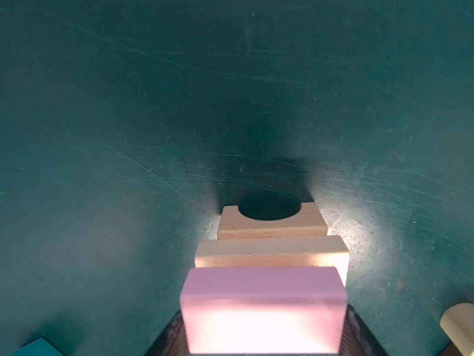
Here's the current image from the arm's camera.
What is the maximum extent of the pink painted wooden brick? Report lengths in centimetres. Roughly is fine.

6

